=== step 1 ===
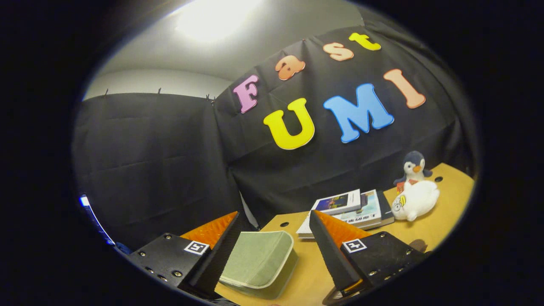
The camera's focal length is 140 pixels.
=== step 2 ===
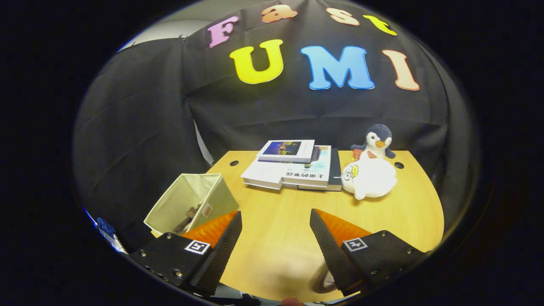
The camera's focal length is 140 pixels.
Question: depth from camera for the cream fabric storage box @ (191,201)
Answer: Roughly 44.7 cm from the viewpoint.

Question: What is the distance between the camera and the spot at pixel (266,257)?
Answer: 28.3 cm from the camera.

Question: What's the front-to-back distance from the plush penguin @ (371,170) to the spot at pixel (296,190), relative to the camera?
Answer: 12.7 cm.

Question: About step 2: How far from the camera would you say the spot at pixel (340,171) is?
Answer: Around 47.5 cm.

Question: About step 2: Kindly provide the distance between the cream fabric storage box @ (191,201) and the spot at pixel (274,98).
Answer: My estimate is 70.4 cm.

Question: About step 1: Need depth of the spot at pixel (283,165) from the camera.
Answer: Roughly 94.5 cm from the viewpoint.

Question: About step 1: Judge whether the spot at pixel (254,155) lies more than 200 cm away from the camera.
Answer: no

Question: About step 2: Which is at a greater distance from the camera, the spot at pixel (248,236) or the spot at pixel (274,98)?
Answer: The spot at pixel (274,98) is the more distant one.

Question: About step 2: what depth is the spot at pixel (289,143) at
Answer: Maybe 64.1 cm.

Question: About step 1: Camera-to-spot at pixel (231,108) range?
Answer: About 112.9 cm from the camera.

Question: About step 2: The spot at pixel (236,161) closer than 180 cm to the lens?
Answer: yes

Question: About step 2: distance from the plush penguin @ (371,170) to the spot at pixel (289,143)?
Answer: It comes to 38.7 cm.

